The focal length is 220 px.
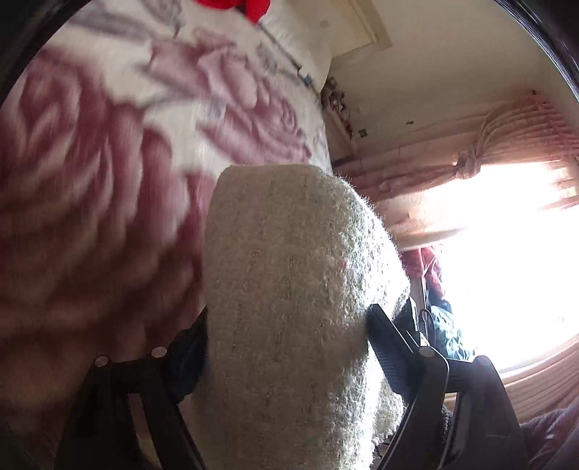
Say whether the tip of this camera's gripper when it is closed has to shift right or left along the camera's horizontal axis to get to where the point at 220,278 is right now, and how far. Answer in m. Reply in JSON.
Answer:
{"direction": "left", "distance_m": 0.031}

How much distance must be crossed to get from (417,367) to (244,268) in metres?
0.09

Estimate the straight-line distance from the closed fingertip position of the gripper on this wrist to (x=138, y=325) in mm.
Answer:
129

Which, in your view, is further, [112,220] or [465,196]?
[465,196]

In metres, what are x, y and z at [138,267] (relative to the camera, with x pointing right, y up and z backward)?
(-0.128, -0.020, -0.157)

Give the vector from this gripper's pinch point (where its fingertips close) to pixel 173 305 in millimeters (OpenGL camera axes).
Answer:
(-106, -21, -49)

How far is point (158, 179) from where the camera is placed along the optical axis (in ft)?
0.62

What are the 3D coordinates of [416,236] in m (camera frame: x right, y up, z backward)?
(0.656, 0.037, -1.017)

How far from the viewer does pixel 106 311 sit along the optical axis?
123mm

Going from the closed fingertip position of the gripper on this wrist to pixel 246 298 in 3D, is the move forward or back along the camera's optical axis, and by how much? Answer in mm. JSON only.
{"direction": "back", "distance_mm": 36}

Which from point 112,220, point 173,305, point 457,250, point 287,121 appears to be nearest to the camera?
point 112,220

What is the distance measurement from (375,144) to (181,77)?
1.38 meters

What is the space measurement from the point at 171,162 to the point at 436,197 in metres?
1.26

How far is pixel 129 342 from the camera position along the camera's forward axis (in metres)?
0.13

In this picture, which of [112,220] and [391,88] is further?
[391,88]

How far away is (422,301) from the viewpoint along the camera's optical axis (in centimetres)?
101.9

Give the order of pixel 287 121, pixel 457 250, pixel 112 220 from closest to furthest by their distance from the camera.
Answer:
1. pixel 112 220
2. pixel 287 121
3. pixel 457 250

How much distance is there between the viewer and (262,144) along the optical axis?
1.274 ft

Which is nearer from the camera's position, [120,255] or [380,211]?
[120,255]

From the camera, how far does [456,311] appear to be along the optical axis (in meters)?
1.21

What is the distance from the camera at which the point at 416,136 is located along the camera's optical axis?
46.46 inches

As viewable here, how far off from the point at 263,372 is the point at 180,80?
36.4cm

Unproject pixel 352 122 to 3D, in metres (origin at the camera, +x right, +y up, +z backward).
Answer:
(0.406, 0.783, -1.242)

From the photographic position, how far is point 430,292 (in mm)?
1174

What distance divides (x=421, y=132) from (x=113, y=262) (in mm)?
1654

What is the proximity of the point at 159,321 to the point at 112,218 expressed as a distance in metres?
0.10

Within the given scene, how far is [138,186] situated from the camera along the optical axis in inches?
6.65
